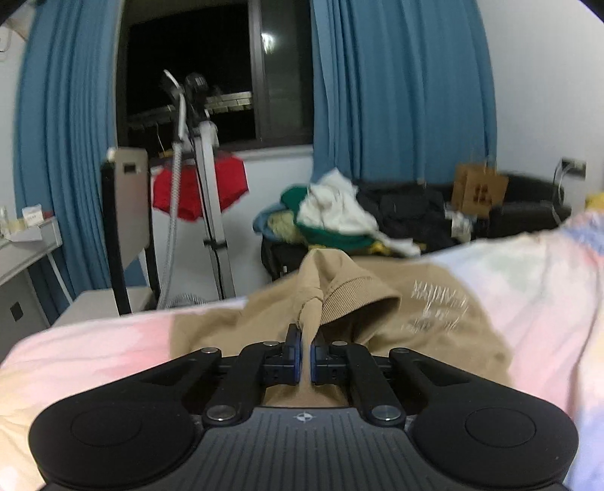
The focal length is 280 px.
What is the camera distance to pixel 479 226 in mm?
1095

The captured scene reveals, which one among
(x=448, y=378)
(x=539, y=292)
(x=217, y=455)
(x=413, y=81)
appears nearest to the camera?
(x=217, y=455)

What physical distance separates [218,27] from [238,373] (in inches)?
76.57

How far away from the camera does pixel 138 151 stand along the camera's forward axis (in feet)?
2.59

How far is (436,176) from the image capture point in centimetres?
149.8

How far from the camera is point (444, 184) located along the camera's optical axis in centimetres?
149.2

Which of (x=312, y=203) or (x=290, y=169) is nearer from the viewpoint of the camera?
(x=312, y=203)

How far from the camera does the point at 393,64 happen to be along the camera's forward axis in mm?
1241

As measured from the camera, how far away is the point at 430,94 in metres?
1.32

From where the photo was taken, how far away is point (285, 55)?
1309 mm

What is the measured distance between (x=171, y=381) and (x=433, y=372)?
8.3 centimetres

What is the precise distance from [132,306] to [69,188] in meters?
0.91

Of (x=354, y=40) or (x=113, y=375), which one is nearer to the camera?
(x=113, y=375)

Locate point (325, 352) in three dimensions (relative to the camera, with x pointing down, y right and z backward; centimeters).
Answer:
(3.5, 0.9, -10.6)

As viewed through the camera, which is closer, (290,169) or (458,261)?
(458,261)

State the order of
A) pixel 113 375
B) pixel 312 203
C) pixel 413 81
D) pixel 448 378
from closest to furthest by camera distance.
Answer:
pixel 448 378 < pixel 113 375 < pixel 312 203 < pixel 413 81

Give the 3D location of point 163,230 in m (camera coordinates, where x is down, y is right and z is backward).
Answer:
(-0.164, -0.730, -1.338)

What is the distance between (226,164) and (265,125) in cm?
56.3

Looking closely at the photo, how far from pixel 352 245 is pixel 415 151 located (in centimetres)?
86.1

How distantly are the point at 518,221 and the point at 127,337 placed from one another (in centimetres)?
125.5

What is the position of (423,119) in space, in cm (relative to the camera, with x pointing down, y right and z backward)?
(-82.2, 69.7, -136.0)

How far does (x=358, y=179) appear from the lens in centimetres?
141.7

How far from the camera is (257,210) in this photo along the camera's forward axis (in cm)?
145.2
